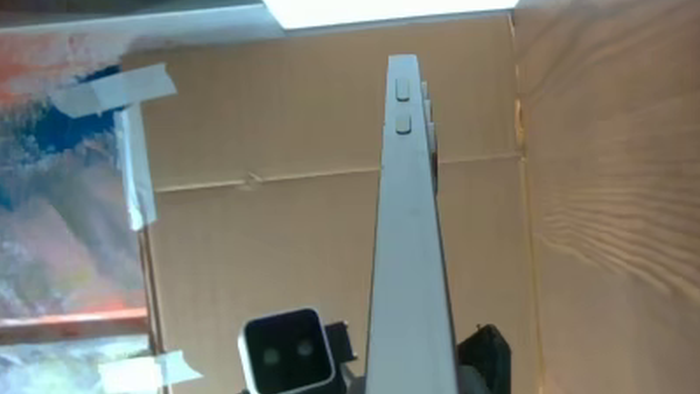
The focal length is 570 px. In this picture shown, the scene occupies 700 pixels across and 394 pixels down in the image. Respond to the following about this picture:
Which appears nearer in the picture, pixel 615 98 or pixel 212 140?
pixel 615 98

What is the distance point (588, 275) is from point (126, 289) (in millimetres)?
700

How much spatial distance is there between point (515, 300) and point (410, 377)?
0.823m

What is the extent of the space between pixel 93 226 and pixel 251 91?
330mm

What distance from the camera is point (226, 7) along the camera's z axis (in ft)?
2.923

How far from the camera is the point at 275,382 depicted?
0.283 meters

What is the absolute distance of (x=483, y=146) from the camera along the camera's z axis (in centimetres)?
84.8

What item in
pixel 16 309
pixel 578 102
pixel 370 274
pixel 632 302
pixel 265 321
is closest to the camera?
pixel 265 321

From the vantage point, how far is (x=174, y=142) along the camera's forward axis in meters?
0.908

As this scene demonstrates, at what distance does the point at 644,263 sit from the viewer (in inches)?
17.15

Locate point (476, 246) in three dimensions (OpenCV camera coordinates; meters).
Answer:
(0.195, 0.075, 0.854)

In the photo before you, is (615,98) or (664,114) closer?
(664,114)

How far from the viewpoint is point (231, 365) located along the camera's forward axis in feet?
2.995

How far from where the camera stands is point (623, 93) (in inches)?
17.74

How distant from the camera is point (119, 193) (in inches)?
36.30

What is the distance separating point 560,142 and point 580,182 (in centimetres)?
7.7

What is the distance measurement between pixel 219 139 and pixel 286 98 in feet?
0.397

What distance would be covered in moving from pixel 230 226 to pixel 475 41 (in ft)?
1.543

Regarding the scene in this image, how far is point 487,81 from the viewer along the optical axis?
0.844 metres

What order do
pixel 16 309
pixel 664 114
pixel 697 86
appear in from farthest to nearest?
pixel 16 309
pixel 664 114
pixel 697 86

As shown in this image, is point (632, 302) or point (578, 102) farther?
point (578, 102)

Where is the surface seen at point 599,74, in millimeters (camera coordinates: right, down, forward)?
(227, -111, 501)

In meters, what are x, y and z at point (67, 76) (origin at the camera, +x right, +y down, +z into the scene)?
(-0.438, -0.188, 0.926)
